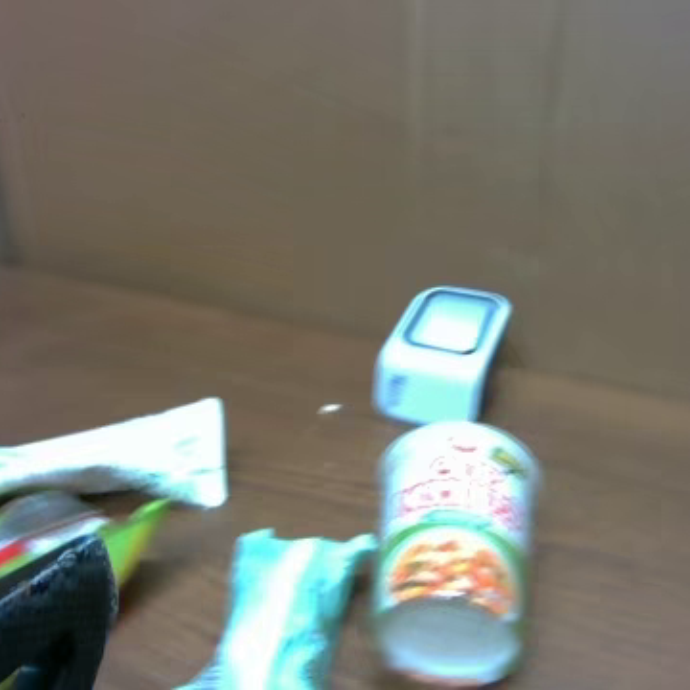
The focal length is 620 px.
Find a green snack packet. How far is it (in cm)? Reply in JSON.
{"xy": [294, 575], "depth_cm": 31.7}
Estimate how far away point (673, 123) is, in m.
0.538
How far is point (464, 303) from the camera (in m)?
0.582
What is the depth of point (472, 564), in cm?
28.5
